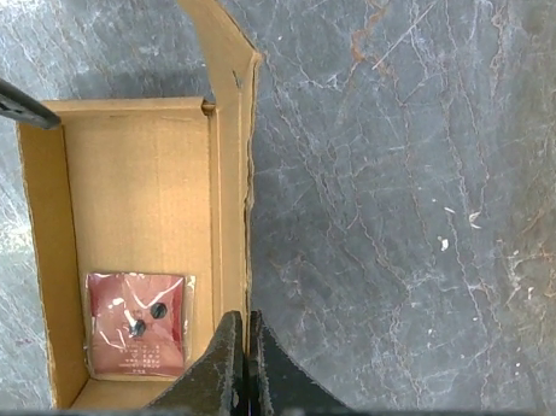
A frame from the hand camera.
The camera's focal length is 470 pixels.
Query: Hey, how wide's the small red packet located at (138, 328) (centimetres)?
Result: 5.9 centimetres
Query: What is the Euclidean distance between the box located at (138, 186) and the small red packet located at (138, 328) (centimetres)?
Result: It's about 9.1 centimetres.
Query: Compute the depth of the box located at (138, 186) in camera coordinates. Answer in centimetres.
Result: Maybe 28.3 centimetres.
